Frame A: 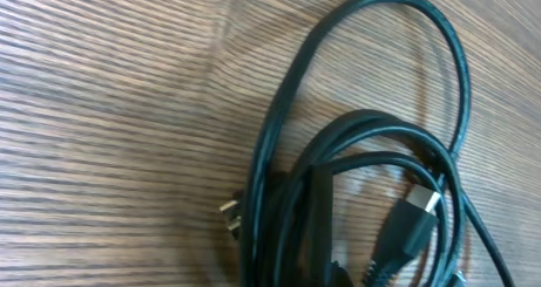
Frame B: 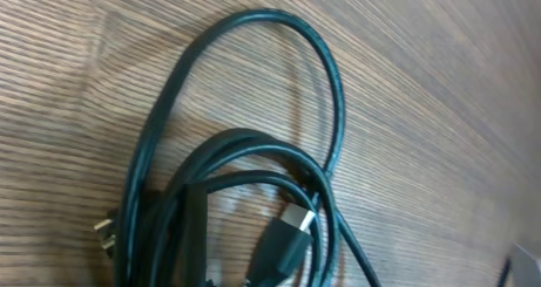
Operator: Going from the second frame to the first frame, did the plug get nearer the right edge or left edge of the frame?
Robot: Right edge.
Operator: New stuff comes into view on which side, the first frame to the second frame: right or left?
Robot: Right.
